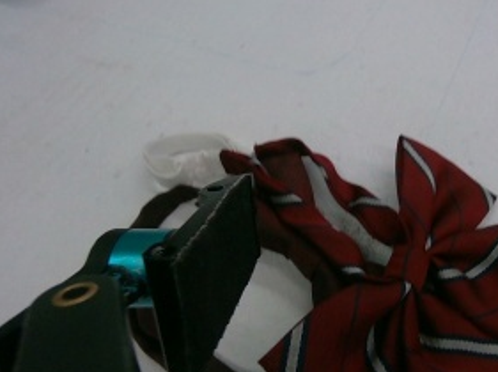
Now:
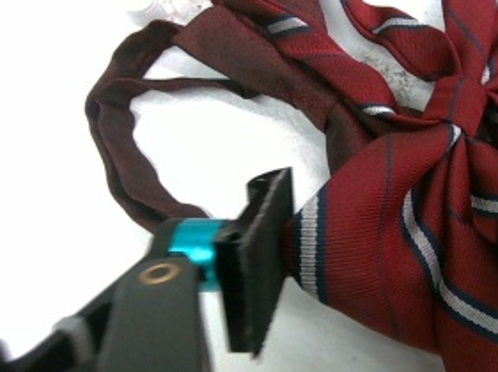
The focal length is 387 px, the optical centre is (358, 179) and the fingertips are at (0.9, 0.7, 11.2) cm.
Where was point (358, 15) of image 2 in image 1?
[338, 190]
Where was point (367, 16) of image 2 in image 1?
[344, 192]
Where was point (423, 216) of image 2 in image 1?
[383, 351]
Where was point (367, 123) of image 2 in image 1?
[343, 277]
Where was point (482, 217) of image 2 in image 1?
[433, 352]
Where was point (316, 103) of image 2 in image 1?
[306, 259]
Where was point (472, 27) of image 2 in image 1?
[417, 209]
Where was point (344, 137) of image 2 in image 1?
[327, 287]
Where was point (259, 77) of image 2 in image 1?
[262, 235]
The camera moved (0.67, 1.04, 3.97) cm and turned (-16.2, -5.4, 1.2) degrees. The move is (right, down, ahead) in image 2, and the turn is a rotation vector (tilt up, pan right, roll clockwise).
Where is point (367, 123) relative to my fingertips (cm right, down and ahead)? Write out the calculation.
In image 1: (343, 277)
Lens distortion: small
Without the rotation = (343, 277) rotated by (16.2, 5.4, -1.2) degrees = (381, 165)
Disparity in y = 165 − 123 = 42 px
Pixels from centre = 165 − 179 = -14 px
Depth = (focal length × move down − pixels from centre × move ahead) ÷ disparity = (387 × 1.04 − (-14) × 3.97) ÷ 42 = (402.48 − (-55.58)) ÷ 42 = 458.06 ÷ 42 = 10.9 cm
Right of the camera = (x − centre x) × depth ÷ focal length = (367 − 358) × 10.9 ÷ 387 = 0.3 cm
Down from the camera = (y − centre y) × depth ÷ focal length = (123 − 179) × 10.9 ÷ 387 = -1.6 cm
From the fingertips = (right, down, depth) − fingertips = (0.3, -1.6, 10.9) − (0.9, 0.7, 11.2) = (-0.6, -2.3, -0.3) cm
Between the fingers? no
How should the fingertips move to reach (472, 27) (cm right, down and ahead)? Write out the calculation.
In image 1: (417, 209)
Lens distortion: small
Without the rotation = (417, 209) rotated by (16.2, 5.4, -1.2) degrees = (456, 96)
Disparity in y = 96 − 27 = 69 px
Pixels from centre = 96 − 179 = -83 px
Depth = (focal length × move down − pixels from centre × move ahead) ÷ disparity = (387 × 1.04 − (-83) × 3.97) ÷ 69 = (402.48 − (-329.51)) ÷ 69 = 731.99 ÷ 69 = 10.6 cm
Right of the camera = (x − centre x) × depth ÷ focal length = (472 − 358) × 10.6 ÷ 387 = 3.1 cm
Down from the camera = (y − centre y) × depth ÷ focal length = (27 − 179) × 10.6 ÷ 387 = -4.2 cm
From the fingertips = (right, down, depth) − fingertips = (3.1, -4.2, 10.6) − (0.9, 0.7, 11.2) = (2.2, -4.9, -0.6) cm
Between the fingers? no
